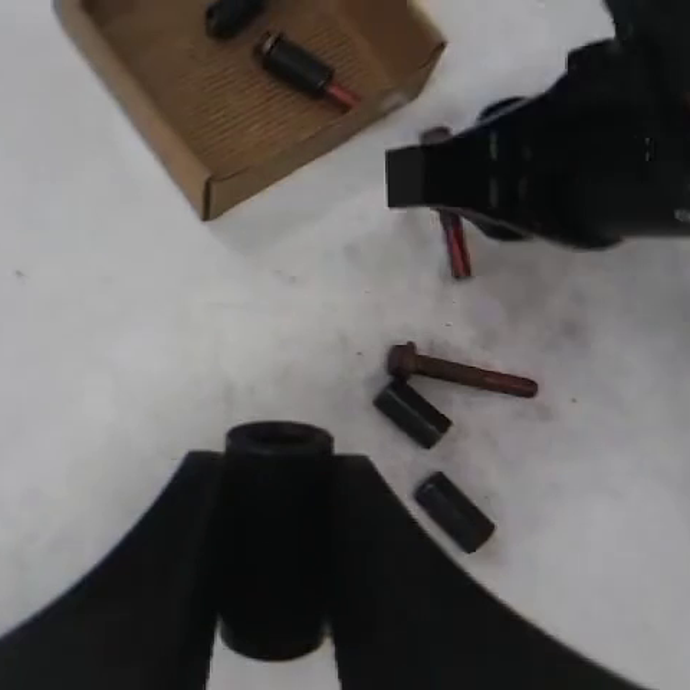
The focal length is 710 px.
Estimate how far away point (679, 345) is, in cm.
36.4
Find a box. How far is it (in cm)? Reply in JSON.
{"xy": [154, 130], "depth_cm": 34.6}
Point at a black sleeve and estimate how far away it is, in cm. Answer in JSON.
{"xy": [270, 554], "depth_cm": 10.6}
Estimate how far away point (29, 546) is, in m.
0.295
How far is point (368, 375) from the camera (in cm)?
33.9
